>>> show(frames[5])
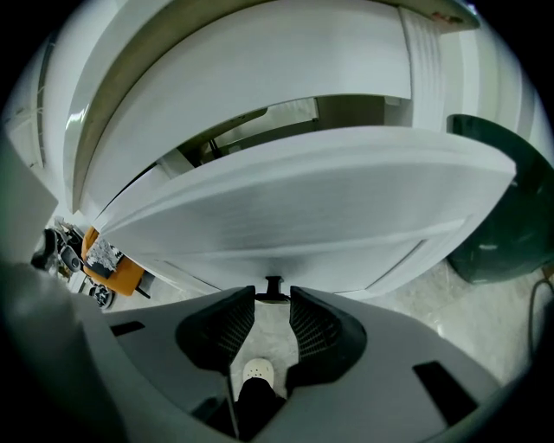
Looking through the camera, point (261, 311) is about 53.2 centimeters away.
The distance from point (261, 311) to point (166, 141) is 66.0 centimeters.
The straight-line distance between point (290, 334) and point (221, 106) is 67.7 centimeters.
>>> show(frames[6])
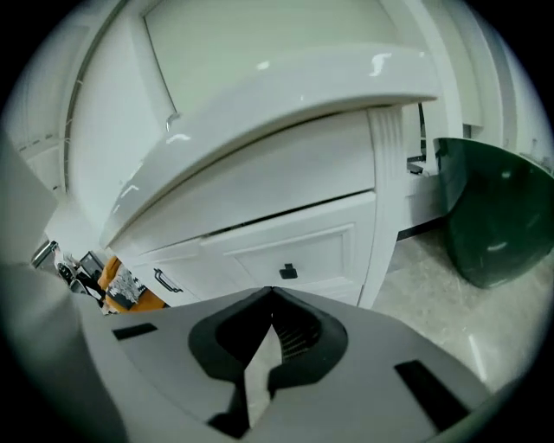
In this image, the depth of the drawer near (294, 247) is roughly 20.3 centimeters.
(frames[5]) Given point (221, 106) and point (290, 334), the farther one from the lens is point (290, 334).
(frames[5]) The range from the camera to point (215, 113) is 8.4 centimeters.
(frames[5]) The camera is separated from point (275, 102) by 7.8 centimeters.
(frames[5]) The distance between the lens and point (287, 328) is 46.4 centimeters.
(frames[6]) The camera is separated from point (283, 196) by 15.9 centimeters.
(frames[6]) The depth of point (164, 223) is 20.8 centimeters.
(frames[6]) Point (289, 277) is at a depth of 24.1 centimeters.
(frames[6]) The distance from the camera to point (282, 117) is 8.2 centimeters.
